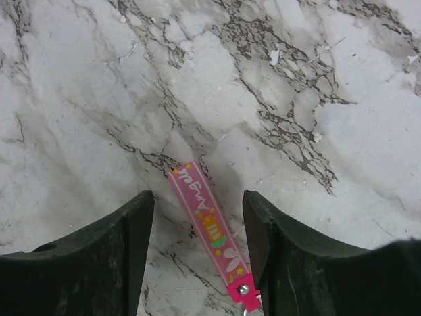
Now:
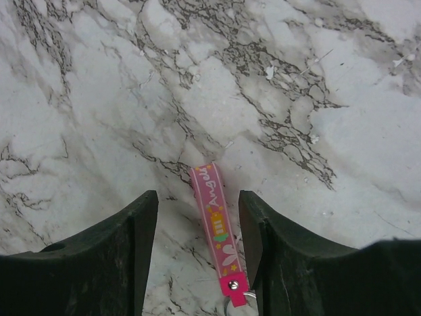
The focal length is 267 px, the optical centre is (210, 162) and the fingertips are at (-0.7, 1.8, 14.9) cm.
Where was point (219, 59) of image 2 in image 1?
[218, 35]
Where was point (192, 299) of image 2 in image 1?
[171, 310]
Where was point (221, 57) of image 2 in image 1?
[219, 34]
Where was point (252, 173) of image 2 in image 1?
[246, 172]
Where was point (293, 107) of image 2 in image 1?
[297, 100]
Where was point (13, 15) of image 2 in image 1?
out of view
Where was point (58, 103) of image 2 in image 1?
[12, 72]
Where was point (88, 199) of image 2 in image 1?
[49, 193]
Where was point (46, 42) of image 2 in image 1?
out of view
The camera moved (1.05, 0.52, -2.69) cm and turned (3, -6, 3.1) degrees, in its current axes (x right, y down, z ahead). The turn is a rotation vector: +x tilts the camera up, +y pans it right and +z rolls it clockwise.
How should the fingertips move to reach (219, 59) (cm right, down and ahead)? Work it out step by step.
Same point in image 1: (218, 35)
Lens distortion: small
Without the rotation = (218, 35) rotated by (-3, 6, -3.1) degrees = (239, 50)
Disparity in x = 239 − 219 = 20 px
Pixels from centre = 239 − 210 = 29 px
Depth = (focal length × move right − pixels from centre × move ahead) ÷ disparity = (267 × 1.05 − 29 × (-2.69)) ÷ 20 = (280.35 − (-78.01)) ÷ 20 = 358.36 ÷ 20 = 17.9 cm
Right of the camera = (x − centre x) × depth ÷ focal length = (219 − 210) × 17.9 ÷ 267 = 0.6 cm
Down from the camera = (y − centre y) × depth ÷ focal length = (59 − 162) × 17.9 ÷ 267 = -6.9 cm
Offset = (right, down, depth) − fingertips = (0.6, -6.9, 17.9) − (-0.7, 1.8, 14.9) = (1.3, -8.7, 3.0) cm
Would closing now pinch that exact spot? no
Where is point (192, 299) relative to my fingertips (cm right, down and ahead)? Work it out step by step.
Same point in image 1: (171, 310)
Lens distortion: small
Without the rotation = (171, 310) rotated by (-3, 6, -3.1) degrees = (207, 329)
Disparity in y = 329 − 299 = 30 px
Pixels from centre = 329 − 162 = 167 px
Depth = (focal length × move down − pixels from centre × move ahead) ÷ disparity = (267 × 0.52 − 167 × (-2.69)) ÷ 30 = (138.84 − (-449.23)) ÷ 30 = 588.07 ÷ 30 = 19.6 cm
Right of the camera = (x − centre x) × depth ÷ focal length = (192 − 210) × 19.6 ÷ 267 = -1.3 cm
Down from the camera = (y − centre y) × depth ÷ focal length = (299 − 162) × 19.6 ÷ 267 = 10.1 cm
Offset = (right, down, depth) − fingertips = (-1.3, 10.1, 19.6) − (-0.7, 1.8, 14.9) = (-0.6, 8.3, 4.7) cm
Would closing now pinch that exact spot? no
